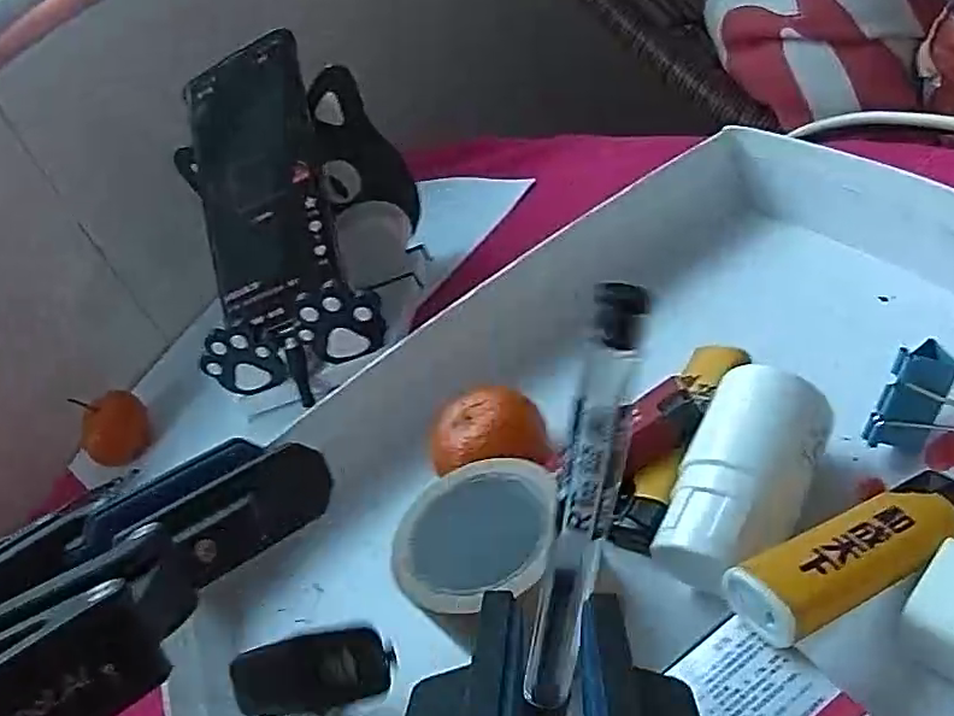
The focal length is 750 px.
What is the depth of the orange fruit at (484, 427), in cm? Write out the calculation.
Real size ≈ 3.9 cm
Edges: (431, 434), (543, 420)
Size in pixels = √((543 − 431)² + (434 − 420)²) = 113 px
Distance = focal length × real size / size in pixels = 750 × 3.9 / 113 = 25.9 cm
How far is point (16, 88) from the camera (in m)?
0.348
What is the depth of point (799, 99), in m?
0.355
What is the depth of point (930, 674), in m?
0.163
